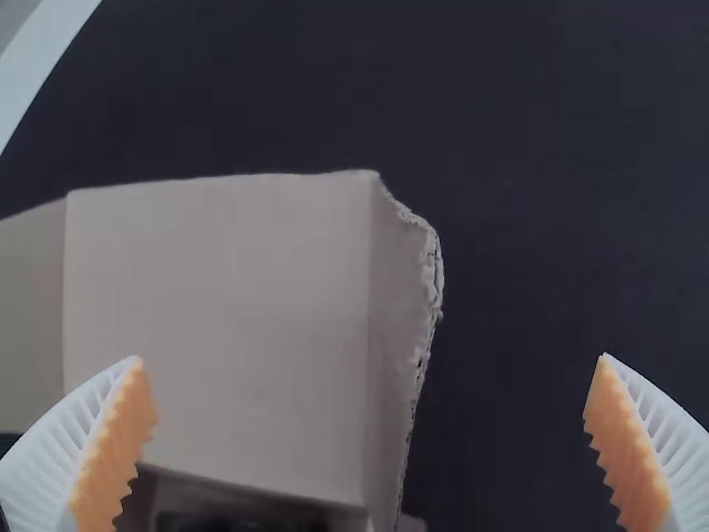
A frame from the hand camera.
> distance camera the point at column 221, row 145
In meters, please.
~0.475 m
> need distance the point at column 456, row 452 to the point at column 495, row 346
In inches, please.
~2.5 in
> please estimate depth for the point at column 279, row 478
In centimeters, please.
~22.7 cm
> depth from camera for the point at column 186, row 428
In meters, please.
~0.242 m
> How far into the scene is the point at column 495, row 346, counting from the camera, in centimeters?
~33.1 cm
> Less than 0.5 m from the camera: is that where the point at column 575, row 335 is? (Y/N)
Y
